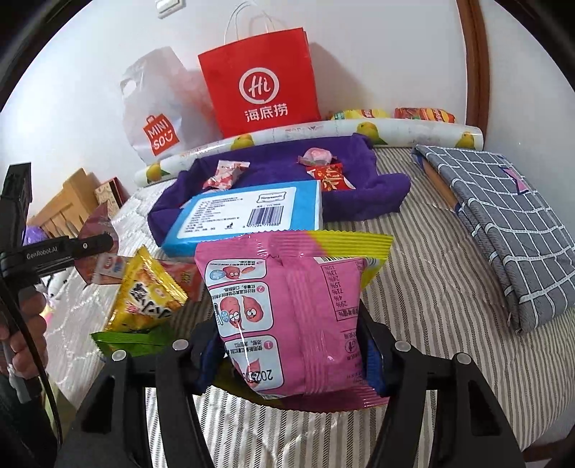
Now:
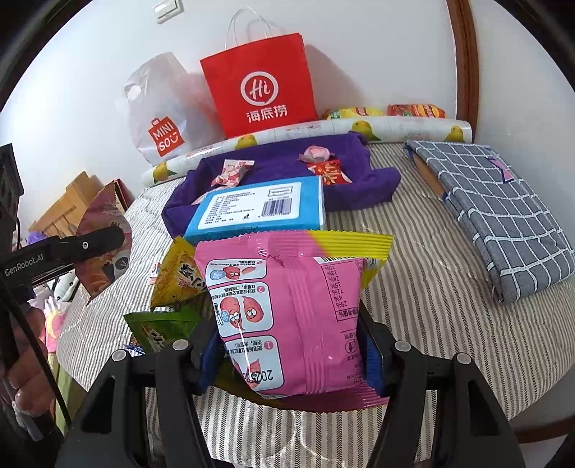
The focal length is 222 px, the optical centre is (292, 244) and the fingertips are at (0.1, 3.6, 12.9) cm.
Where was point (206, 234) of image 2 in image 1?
[185, 245]
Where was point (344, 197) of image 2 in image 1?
[345, 206]
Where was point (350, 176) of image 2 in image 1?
[354, 182]
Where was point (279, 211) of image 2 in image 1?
[267, 221]
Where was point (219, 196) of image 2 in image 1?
[204, 201]
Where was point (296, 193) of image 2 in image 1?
[289, 199]
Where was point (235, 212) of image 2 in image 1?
[218, 220]
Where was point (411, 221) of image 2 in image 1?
[421, 235]
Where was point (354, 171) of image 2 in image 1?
[357, 176]
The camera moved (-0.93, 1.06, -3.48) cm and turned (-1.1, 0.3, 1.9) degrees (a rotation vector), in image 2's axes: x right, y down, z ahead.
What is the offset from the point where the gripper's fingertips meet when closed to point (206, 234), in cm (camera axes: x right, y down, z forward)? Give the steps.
Same point in image 1: (185, 245)
Lens distortion: too large to triangulate
Depth ≈ 22.4 cm
Right of the camera ≈ -9.1 cm
Down from the camera ≈ -1.0 cm
From the fingertips = (right, down, depth) - fingertips = (-9.1, -1.0, 22.4) - (0.1, 3.6, 12.9) = (-9.2, -4.6, 9.5) cm
Would the fingertips close on that exact spot? no
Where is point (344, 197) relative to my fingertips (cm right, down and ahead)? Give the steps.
Same point in image 1: (345, 206)
Lens distortion: small
Corrected for the turn = (345, 206) rotated by (1.1, -0.3, -1.9) degrees = (343, 200)
Shift in y = 200 - 197 = 3 px, too small to triangulate
Depth ≈ 27.4 cm
Right of the camera ≈ 6.7 cm
Down from the camera ≈ -6.0 cm
From the fingertips = (right, down, depth) - fingertips = (6.7, -6.0, 27.4) - (0.1, 3.6, 12.9) = (6.6, -9.6, 14.5) cm
Would the fingertips close on that exact spot? no
